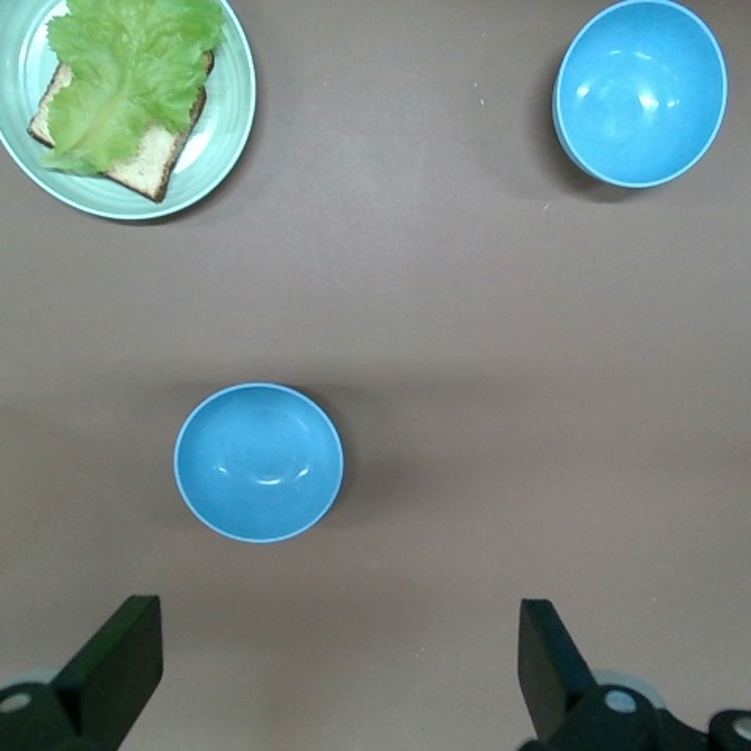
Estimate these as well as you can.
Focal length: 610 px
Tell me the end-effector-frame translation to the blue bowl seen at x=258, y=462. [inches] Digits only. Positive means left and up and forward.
[3.8, -1.6, 14.3]
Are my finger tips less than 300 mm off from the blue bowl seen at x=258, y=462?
No.
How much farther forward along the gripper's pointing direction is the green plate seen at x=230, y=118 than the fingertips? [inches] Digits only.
13.0
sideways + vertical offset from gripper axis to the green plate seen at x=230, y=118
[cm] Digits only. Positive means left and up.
[10.8, 24.1]
